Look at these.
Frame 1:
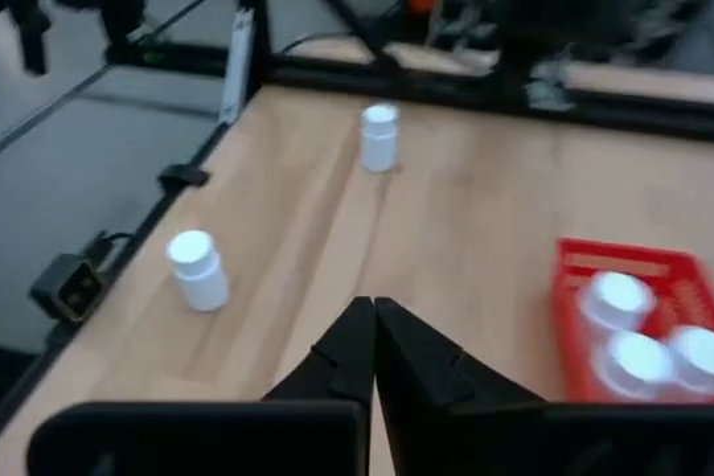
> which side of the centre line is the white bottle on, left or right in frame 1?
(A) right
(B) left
(B) left
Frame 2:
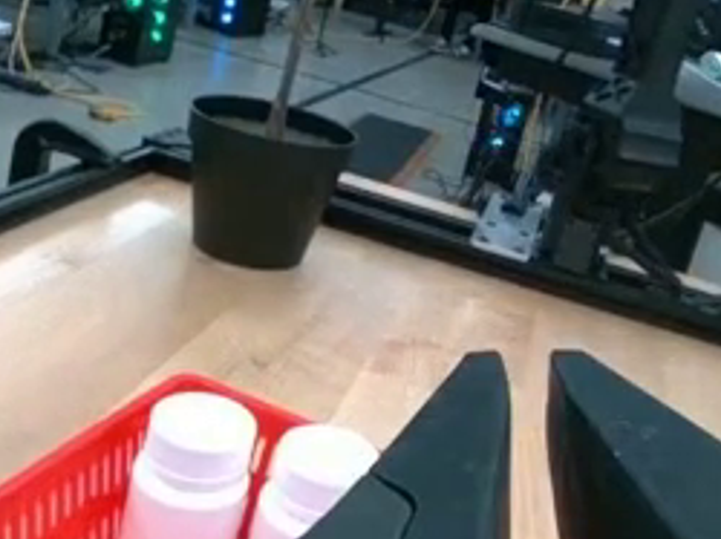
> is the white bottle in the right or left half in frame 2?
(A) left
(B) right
(A) left
